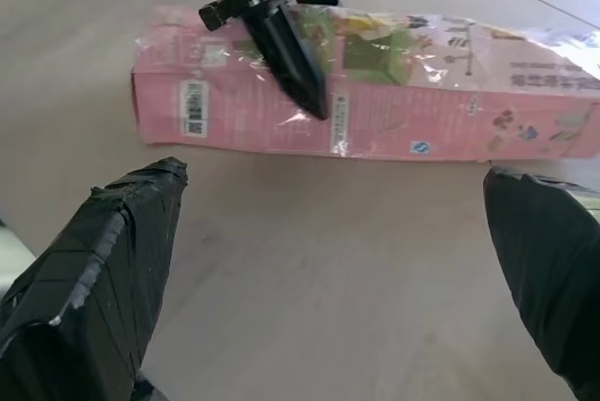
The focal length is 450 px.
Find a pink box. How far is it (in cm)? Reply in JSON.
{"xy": [425, 88], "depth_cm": 21.5}
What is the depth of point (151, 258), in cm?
7.9
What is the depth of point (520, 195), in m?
0.085
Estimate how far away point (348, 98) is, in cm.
22.0
